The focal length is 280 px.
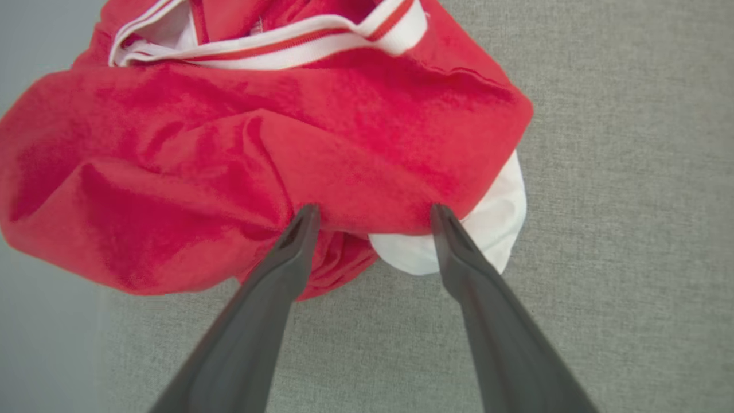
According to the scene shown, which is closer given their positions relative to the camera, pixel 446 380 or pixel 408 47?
pixel 408 47

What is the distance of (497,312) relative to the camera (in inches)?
2.61

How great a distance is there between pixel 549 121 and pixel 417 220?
3.74 inches

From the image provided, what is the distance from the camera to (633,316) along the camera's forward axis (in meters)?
0.127

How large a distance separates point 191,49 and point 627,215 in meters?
0.222

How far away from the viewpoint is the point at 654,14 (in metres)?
0.143

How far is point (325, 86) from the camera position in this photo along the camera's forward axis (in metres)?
0.110

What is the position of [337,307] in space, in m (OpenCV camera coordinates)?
(-0.015, 0.057, 0.145)

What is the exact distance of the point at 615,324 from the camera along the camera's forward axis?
12.8 cm

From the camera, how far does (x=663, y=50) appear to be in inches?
5.50

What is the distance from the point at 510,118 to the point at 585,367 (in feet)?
0.407

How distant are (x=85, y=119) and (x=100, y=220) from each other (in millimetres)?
63

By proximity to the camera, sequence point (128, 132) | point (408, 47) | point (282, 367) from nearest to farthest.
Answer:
point (408, 47) < point (128, 132) < point (282, 367)

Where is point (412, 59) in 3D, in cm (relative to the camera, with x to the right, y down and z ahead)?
(1.6, -5.0, 10.1)

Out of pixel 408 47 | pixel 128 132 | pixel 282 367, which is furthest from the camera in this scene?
pixel 282 367

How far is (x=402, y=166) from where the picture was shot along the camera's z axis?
108mm

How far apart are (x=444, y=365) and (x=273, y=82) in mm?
152

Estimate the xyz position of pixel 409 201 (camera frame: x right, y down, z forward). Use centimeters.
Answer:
(1.6, 0.1, 10.5)

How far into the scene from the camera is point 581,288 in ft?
0.430

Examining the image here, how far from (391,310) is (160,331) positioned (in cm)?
13.9

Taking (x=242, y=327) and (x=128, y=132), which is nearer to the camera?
(x=242, y=327)

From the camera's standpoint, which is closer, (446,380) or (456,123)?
(456,123)

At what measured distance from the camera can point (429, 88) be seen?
10.9 centimetres
